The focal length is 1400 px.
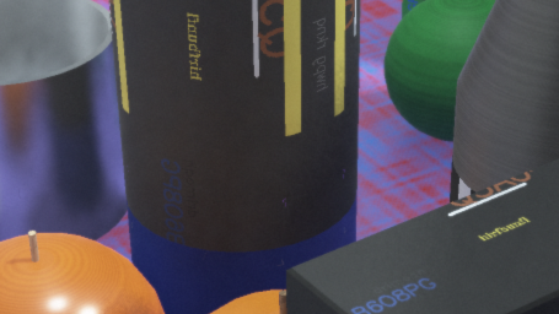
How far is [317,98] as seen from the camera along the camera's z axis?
47.7cm

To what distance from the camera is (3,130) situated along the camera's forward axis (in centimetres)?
53.3

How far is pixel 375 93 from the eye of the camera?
682mm

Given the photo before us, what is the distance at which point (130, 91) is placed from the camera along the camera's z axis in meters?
0.485

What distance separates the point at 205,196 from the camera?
0.486 metres

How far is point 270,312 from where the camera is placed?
415 mm

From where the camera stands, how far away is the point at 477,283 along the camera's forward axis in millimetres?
277

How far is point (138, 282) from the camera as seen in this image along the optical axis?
17.47 inches

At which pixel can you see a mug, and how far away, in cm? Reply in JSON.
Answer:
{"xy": [15, 128], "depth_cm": 53.3}
